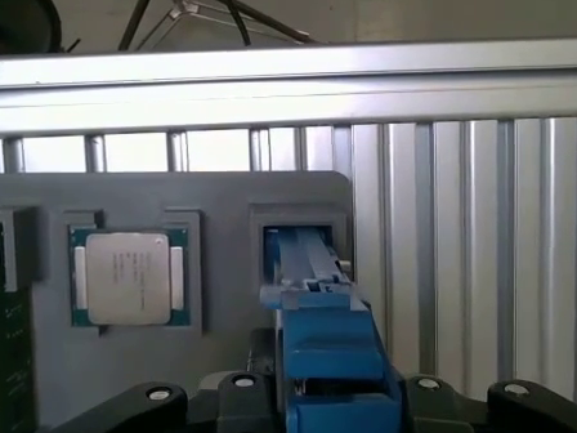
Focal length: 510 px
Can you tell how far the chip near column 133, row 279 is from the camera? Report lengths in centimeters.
23 centimeters
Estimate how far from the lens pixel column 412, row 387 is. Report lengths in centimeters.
11 centimeters
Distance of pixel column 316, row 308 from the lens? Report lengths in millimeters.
132 millimeters
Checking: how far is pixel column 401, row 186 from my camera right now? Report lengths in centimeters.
26 centimeters
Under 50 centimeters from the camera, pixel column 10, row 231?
yes
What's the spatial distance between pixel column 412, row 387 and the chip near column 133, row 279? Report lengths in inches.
6 inches
